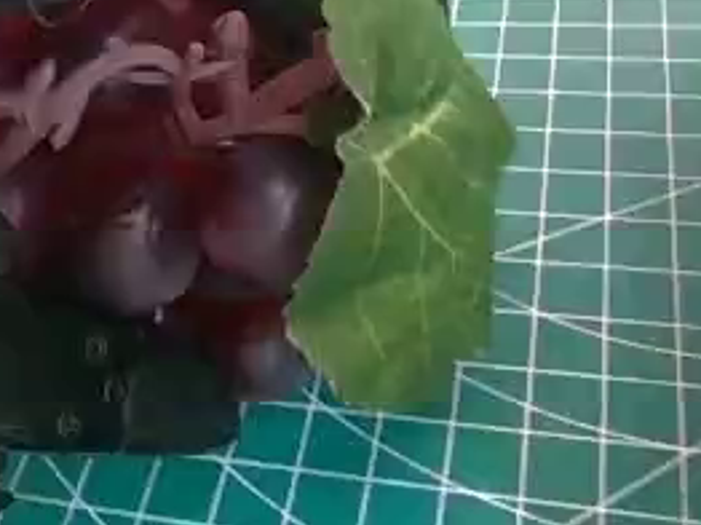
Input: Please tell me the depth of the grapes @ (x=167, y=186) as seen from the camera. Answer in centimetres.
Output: 10.9 cm
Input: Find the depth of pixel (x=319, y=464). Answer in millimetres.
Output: 139 mm
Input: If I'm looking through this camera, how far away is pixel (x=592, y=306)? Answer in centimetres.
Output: 15.3 cm
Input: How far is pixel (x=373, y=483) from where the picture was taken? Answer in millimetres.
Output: 137 mm
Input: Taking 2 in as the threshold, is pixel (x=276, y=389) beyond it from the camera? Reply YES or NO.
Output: YES
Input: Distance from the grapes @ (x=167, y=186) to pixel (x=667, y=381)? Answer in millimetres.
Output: 74 mm
